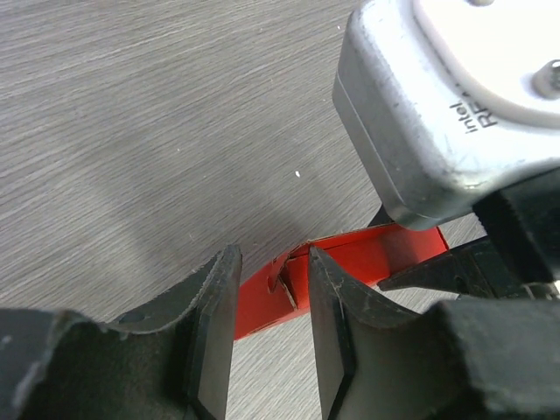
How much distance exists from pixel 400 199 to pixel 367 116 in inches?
0.65

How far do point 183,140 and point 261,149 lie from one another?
0.199 feet

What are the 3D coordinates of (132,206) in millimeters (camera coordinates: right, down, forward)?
(-95, -3, 219)

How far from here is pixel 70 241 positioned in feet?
0.652

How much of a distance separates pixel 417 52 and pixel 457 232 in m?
0.349

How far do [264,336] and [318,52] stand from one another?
0.257 metres

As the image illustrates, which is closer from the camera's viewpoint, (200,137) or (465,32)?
(465,32)

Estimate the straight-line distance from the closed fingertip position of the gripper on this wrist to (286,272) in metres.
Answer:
0.014

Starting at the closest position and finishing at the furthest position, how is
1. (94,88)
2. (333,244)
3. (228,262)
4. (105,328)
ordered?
(105,328) < (228,262) < (333,244) < (94,88)

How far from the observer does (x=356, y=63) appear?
0.201ft

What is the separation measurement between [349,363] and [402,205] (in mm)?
32

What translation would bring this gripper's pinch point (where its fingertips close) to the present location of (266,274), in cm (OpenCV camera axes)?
(-0.4, 1.2, 1.7)

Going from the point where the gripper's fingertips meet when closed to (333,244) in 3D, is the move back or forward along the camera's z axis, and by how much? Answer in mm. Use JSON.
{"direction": "forward", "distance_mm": 26}

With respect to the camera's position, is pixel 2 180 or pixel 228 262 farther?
pixel 2 180

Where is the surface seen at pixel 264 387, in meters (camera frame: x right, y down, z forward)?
(-0.011, 0.119, 0.232)

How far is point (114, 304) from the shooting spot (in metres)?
0.202

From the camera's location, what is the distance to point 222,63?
27.4 centimetres

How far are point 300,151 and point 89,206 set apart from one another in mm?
163

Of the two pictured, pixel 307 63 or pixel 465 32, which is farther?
pixel 307 63

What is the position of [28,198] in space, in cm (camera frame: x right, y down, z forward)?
(-14.4, -0.8, 19.4)

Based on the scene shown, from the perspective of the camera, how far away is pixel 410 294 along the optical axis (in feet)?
1.018

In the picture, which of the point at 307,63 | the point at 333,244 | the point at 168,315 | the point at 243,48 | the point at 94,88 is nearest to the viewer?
the point at 168,315

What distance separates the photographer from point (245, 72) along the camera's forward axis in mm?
282

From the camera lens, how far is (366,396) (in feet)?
0.206

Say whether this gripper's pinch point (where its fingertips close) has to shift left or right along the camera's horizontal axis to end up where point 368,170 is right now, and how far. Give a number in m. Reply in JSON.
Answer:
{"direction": "right", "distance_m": 0.022}

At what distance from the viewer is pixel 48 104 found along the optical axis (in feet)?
0.686

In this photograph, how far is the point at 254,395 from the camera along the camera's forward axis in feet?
0.746
